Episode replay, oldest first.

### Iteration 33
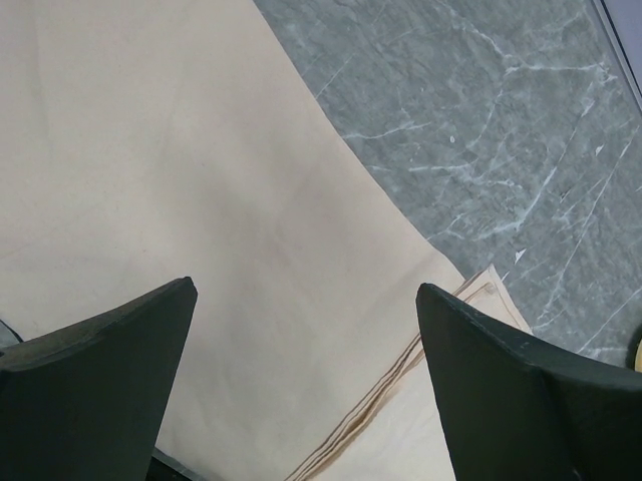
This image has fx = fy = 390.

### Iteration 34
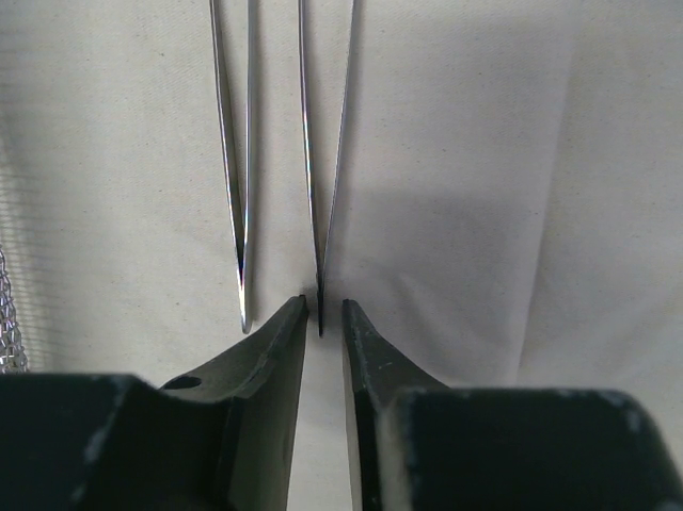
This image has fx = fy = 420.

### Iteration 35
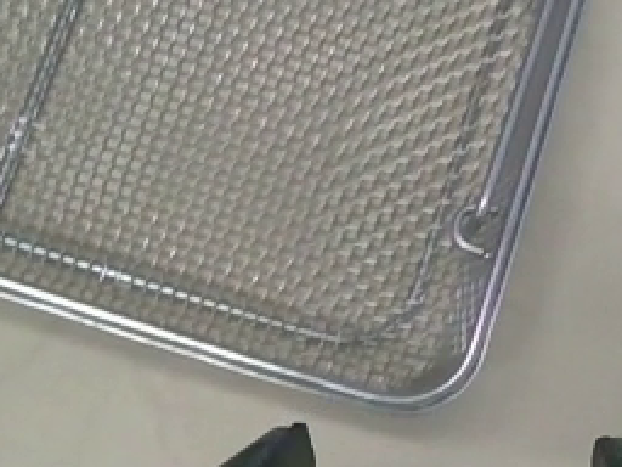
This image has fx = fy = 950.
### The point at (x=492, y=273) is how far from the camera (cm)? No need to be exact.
30 cm

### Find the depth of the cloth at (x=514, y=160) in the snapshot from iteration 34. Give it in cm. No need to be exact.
13 cm

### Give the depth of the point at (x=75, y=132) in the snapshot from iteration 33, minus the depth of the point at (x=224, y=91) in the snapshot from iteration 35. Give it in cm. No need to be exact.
-8 cm

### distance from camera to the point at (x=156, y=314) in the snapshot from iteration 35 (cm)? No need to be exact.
35 cm

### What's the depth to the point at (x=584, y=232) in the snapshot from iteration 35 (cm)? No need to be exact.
37 cm

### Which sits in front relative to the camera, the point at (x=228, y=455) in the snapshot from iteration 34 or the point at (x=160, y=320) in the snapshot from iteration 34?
the point at (x=228, y=455) in the snapshot from iteration 34

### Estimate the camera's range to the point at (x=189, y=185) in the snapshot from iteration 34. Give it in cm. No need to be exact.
14 cm

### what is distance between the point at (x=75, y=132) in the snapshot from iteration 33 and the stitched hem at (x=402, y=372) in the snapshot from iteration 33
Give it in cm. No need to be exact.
33 cm

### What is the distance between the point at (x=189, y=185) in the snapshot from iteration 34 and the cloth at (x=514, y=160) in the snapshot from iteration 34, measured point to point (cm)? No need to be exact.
11 cm

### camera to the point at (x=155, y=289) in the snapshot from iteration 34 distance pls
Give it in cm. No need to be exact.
15 cm

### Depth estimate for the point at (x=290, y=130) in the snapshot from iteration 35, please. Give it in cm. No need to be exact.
37 cm

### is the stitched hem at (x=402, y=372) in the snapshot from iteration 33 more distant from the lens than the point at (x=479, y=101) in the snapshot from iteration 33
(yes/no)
no

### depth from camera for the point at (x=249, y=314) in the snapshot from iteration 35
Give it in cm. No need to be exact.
36 cm

